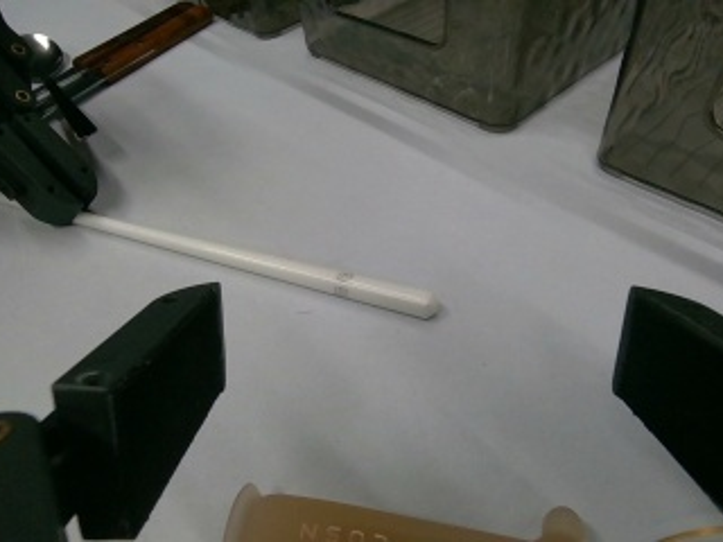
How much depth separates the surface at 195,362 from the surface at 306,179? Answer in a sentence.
The depth gap between the surface at 195,362 and the farther surface at 306,179 is 0.140 meters.

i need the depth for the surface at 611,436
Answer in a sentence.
The range from the camera to the surface at 611,436 is 0.129 meters.

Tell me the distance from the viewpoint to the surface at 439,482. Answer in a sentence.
The distance between the lens and the surface at 439,482 is 0.127 meters.

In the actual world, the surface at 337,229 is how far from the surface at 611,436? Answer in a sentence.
The distance of the surface at 337,229 from the surface at 611,436 is about 0.118 meters.

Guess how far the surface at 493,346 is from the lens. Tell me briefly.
The surface at 493,346 sits 0.152 meters from the camera.

